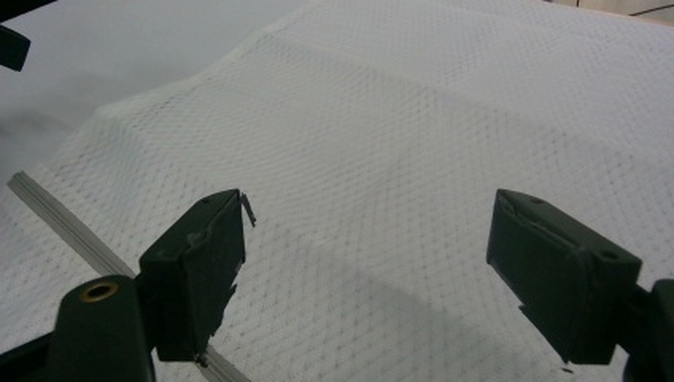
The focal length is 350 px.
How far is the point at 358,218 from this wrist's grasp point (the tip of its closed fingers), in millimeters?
95

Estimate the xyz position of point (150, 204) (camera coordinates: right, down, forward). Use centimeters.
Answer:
(-11.7, 0.9, 21.6)

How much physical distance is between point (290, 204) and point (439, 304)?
0.336 ft

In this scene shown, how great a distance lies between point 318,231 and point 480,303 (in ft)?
0.31

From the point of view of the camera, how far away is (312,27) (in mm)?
345

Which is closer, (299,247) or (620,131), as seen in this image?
(299,247)

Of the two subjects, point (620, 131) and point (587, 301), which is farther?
point (620, 131)

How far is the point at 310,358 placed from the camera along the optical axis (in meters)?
0.16

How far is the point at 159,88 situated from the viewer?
292 millimetres

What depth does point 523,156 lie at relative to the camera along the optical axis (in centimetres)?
23.4

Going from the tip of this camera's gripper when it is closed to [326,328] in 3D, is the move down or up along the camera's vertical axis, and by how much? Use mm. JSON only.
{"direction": "down", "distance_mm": 61}

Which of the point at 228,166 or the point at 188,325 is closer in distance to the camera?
the point at 188,325

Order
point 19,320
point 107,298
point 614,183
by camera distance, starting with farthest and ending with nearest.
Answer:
point 614,183 → point 19,320 → point 107,298

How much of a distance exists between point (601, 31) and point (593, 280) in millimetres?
375

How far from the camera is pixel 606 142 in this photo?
0.787ft

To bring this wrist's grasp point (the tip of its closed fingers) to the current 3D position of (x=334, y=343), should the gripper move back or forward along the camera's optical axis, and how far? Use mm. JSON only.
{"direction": "forward", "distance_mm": 52}

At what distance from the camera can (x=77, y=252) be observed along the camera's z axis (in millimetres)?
197

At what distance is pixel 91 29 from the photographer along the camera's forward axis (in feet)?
1.18

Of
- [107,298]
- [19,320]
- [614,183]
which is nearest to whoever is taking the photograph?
[107,298]

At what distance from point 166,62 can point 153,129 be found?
0.307ft

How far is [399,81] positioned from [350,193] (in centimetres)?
12.3

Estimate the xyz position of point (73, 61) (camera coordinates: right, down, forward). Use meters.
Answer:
(-0.246, -0.121, 0.322)

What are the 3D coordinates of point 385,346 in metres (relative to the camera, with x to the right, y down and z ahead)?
(0.023, 0.074, 0.163)

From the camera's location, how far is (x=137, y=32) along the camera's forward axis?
13.84 inches

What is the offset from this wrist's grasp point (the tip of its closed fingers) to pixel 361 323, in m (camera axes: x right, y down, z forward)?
(0.004, 0.059, 0.057)

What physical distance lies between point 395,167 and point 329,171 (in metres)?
0.04

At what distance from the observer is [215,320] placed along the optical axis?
79 mm
